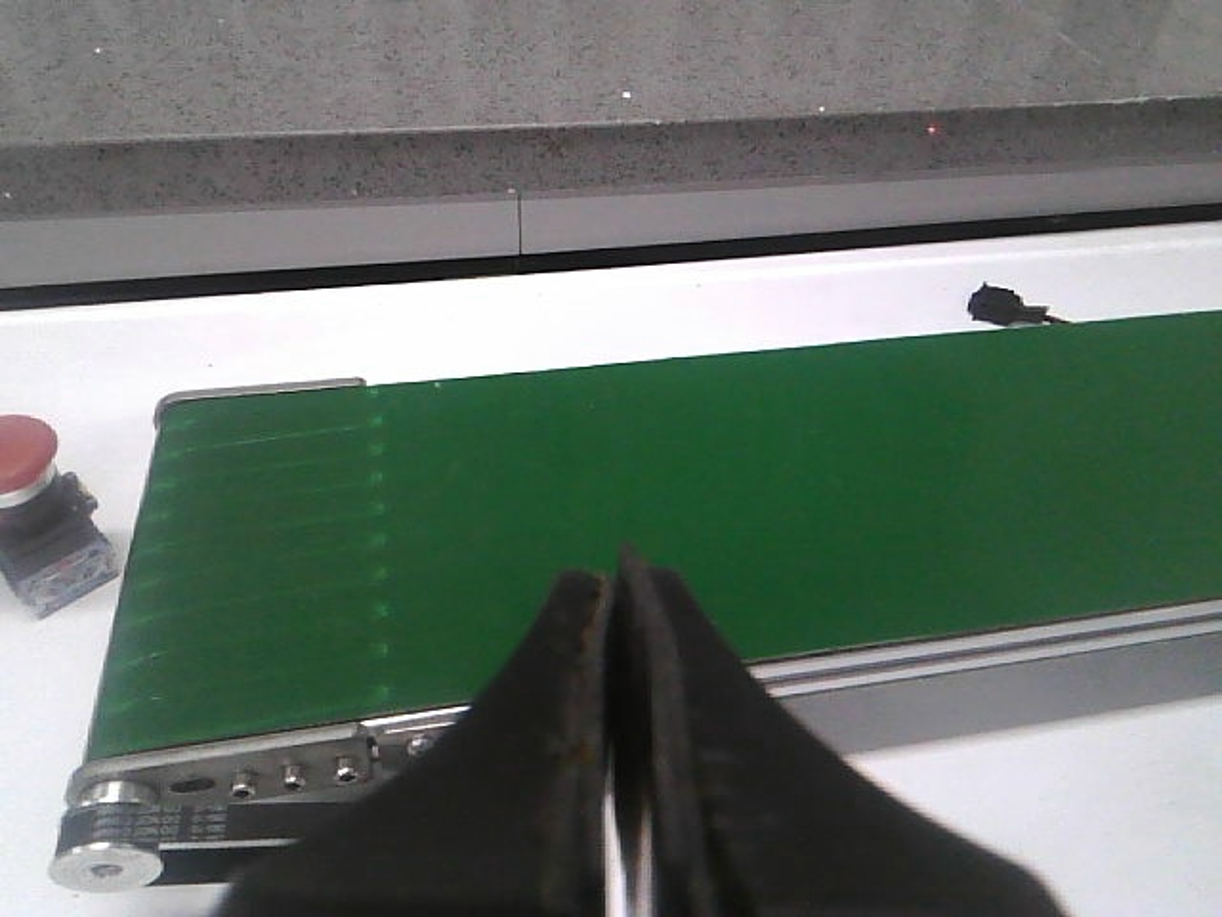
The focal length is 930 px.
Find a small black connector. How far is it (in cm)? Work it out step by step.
Location: (995, 304)
Edges: (971, 299), (1064, 319)
Span in pixels = √((1064 − 971)² + (319 − 299)²) = 95 px
True span ≈ 5.5 cm
Distance = focal length × true span / span in pixels = 930 × 5.5 / 95 = 53.8 cm
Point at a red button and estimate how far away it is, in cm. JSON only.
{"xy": [27, 440], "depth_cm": 34.4}
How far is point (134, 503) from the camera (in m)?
0.42
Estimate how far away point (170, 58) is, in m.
0.53
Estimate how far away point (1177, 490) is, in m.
0.36
